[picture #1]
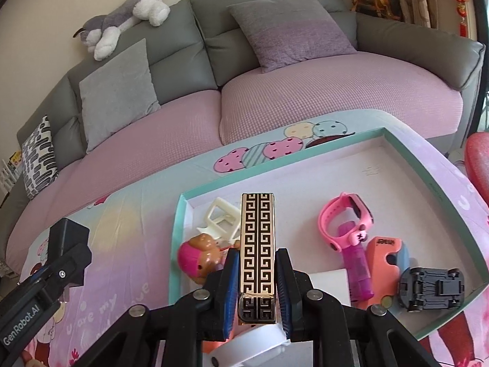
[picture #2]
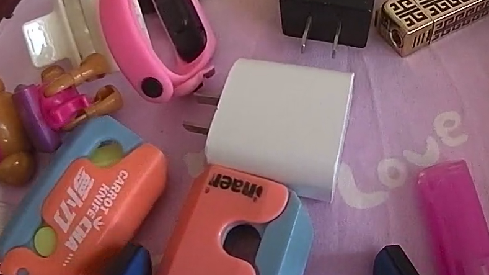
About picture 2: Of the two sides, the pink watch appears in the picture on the left.
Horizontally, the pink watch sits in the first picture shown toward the right.
